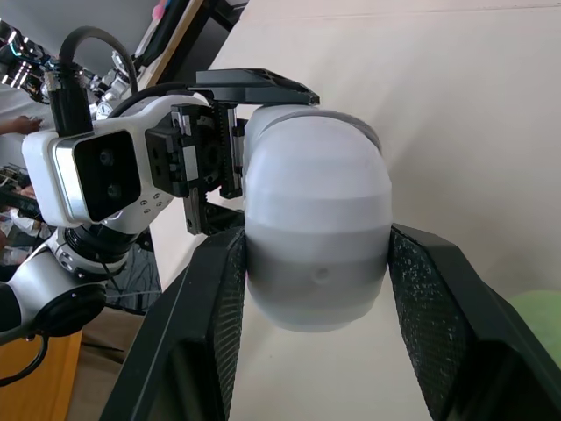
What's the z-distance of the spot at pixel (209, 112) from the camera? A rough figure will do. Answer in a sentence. In camera coordinates, the spot at pixel (209, 112) has a depth of 7 inches.
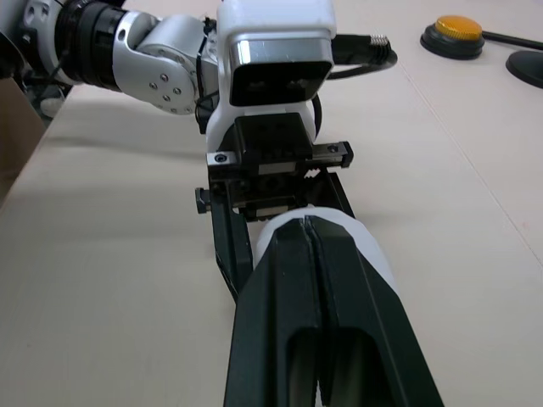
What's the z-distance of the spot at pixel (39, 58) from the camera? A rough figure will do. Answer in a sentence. In camera coordinates, the spot at pixel (39, 58) has a depth of 9 inches.
